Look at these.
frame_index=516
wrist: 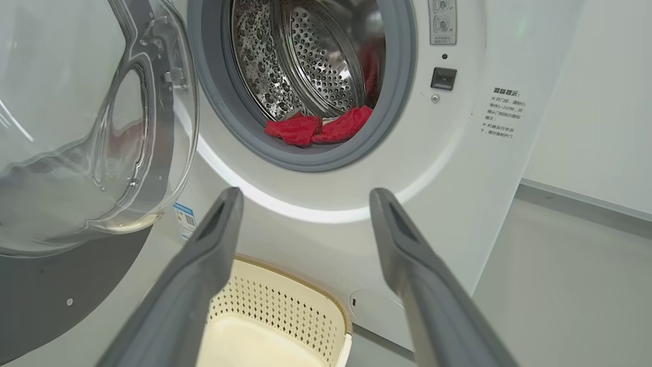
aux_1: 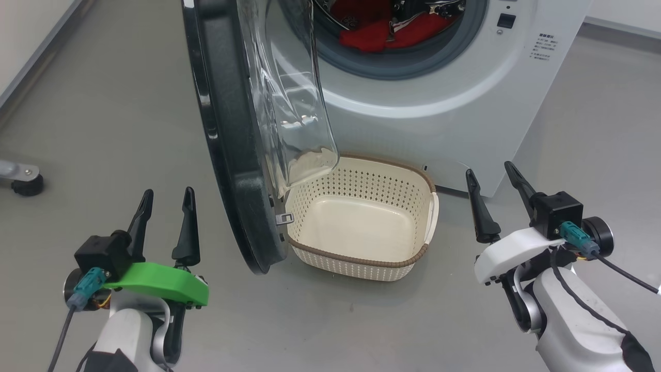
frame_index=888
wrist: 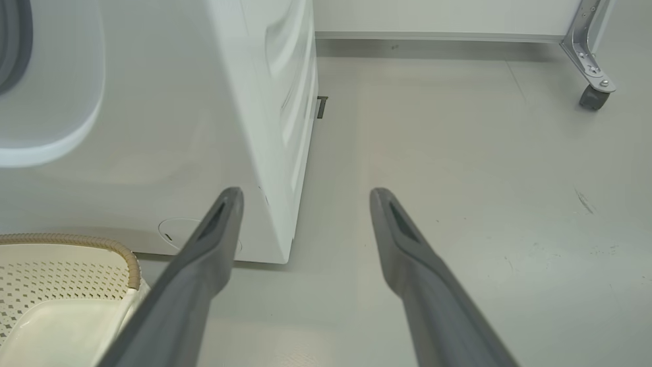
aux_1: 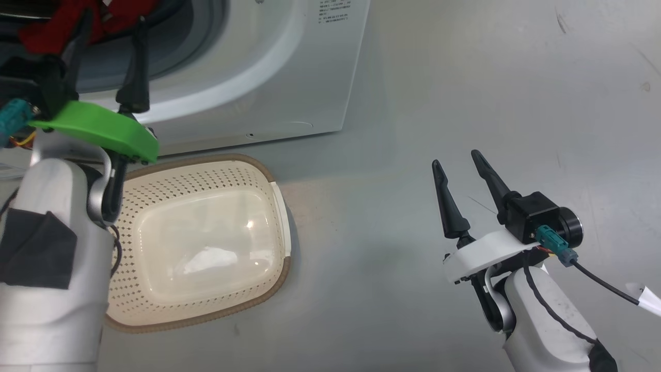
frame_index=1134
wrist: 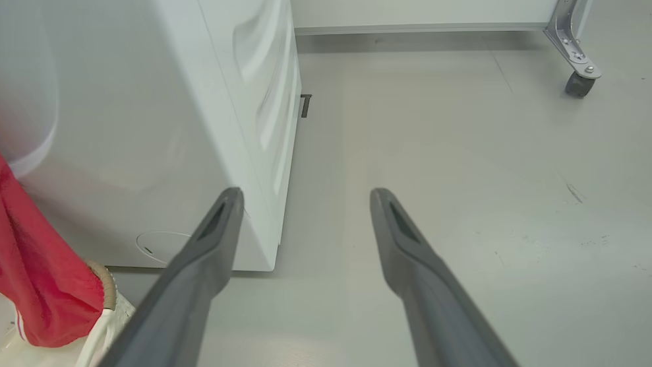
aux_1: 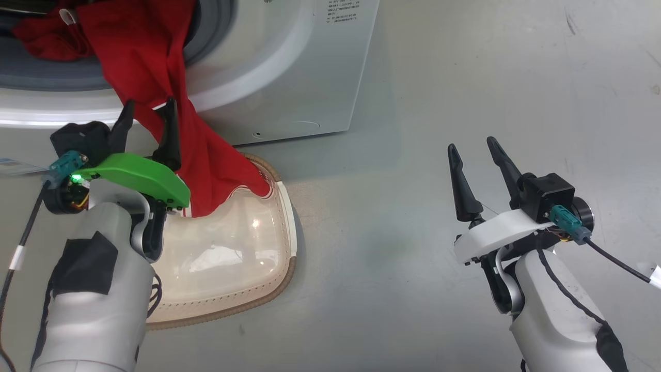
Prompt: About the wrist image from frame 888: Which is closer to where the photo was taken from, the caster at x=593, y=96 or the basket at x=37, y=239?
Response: basket

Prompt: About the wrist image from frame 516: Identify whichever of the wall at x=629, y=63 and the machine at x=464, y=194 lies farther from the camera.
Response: wall

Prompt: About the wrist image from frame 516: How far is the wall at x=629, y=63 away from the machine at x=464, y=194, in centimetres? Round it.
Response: 61

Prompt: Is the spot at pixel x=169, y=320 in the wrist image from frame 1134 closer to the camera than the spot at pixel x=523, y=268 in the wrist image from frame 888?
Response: yes

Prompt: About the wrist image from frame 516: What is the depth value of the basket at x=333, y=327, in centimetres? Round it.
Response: 48

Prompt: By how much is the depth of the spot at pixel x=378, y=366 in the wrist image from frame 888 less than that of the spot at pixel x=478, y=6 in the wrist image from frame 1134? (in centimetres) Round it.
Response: 31

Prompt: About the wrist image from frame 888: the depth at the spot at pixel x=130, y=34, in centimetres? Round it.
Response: 19

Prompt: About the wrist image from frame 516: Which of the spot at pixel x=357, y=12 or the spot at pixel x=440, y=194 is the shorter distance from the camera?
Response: spot at pixel x=440, y=194

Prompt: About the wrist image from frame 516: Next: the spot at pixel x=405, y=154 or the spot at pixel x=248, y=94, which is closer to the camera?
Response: spot at pixel x=405, y=154

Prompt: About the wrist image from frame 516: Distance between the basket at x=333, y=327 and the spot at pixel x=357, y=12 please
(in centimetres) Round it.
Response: 56

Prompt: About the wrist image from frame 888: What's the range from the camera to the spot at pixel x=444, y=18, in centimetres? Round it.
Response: 71

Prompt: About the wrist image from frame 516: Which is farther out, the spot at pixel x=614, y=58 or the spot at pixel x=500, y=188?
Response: spot at pixel x=614, y=58

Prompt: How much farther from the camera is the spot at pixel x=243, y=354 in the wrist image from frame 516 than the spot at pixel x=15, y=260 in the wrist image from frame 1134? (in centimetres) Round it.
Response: 26

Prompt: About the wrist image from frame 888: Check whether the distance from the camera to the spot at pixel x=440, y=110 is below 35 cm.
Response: no

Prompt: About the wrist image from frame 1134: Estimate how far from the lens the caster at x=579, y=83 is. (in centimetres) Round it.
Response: 64

